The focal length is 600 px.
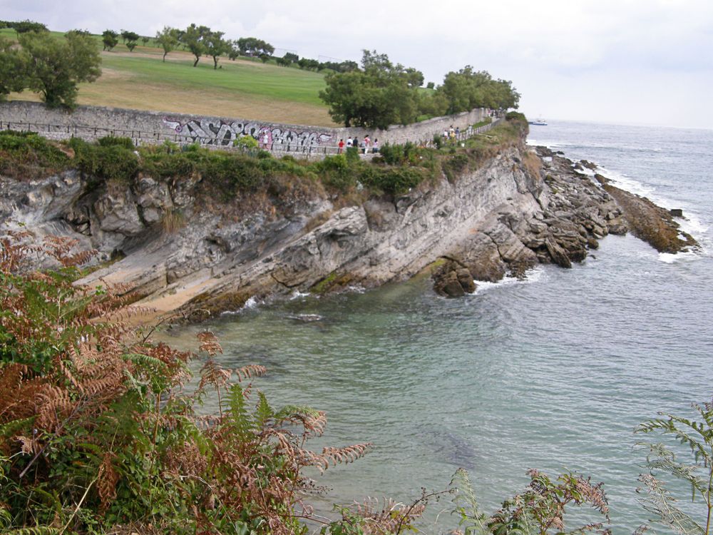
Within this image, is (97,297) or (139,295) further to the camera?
(139,295)

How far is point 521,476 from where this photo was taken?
18.9 m

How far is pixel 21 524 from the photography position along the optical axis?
783 centimetres

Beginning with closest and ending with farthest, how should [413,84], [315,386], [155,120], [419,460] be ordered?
[419,460] → [315,386] → [155,120] → [413,84]

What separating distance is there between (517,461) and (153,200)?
2313cm

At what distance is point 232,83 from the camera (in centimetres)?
6575

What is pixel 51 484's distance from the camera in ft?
27.0

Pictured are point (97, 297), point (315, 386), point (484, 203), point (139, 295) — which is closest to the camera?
point (97, 297)

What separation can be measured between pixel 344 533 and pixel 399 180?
115 feet

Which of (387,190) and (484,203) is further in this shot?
(484,203)

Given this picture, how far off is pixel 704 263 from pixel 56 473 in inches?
2057

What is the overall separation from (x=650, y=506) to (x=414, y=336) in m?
14.4

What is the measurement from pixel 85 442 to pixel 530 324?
1140 inches

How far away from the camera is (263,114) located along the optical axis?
51.9 meters

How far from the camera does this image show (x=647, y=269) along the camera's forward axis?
46625mm

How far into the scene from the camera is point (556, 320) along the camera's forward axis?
34.4m

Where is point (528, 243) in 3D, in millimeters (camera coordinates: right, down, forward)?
(13870, -1924, 48469)

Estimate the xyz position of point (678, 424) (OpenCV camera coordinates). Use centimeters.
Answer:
(1248, 607, 2333)

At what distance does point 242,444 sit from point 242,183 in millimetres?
28360

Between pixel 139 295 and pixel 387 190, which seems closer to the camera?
pixel 139 295

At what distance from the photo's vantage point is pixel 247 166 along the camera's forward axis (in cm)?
3562

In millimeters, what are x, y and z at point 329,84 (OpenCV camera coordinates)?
(-2228, -14845, 48844)

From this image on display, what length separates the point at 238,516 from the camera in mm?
7895
